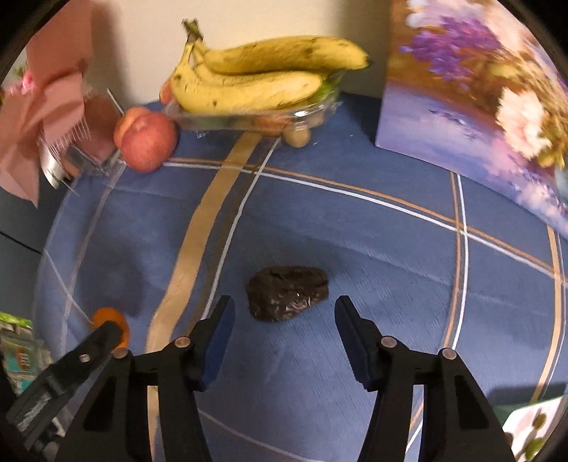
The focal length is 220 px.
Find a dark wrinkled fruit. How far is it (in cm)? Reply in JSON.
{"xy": [279, 292], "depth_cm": 13.4}
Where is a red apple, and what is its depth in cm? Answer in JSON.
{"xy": [151, 140], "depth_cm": 19.1}
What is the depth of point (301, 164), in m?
0.19
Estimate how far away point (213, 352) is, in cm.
7.7
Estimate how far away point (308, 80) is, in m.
0.15
